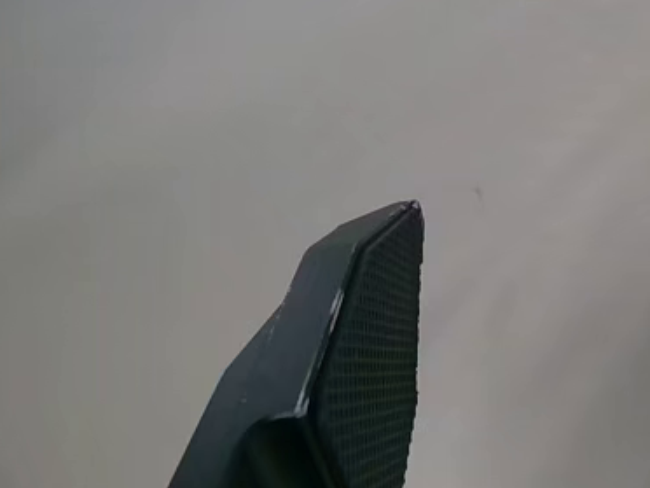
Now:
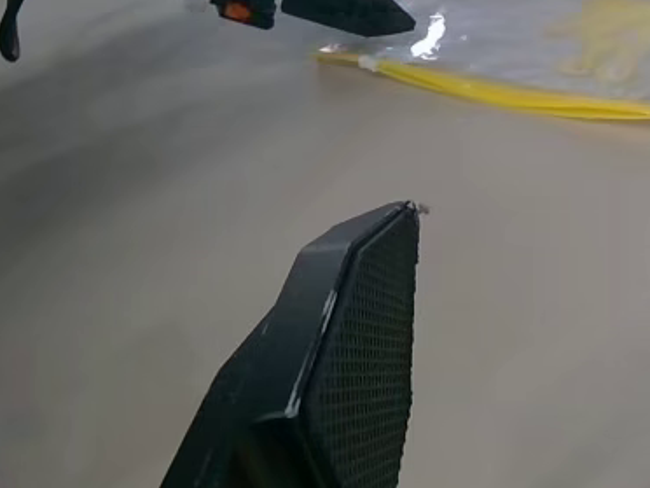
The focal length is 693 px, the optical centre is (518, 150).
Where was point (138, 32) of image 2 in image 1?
out of view
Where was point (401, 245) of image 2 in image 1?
on the gripper
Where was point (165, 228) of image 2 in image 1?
out of view
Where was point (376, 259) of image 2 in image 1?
on the gripper
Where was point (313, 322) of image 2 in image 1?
on the gripper
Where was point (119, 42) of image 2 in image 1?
out of view
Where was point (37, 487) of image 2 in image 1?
out of view
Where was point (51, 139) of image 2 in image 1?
out of view
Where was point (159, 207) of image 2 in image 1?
out of view
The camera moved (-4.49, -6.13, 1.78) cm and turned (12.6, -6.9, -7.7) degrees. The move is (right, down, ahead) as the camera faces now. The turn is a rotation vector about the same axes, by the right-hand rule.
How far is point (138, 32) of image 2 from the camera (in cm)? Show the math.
In image 1: out of view, so can't triangulate
Depth ≈ 44.9 cm
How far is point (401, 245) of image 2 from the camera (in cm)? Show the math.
In image 1: it moves with the camera, so can't triangulate
Depth ≈ 9.1 cm
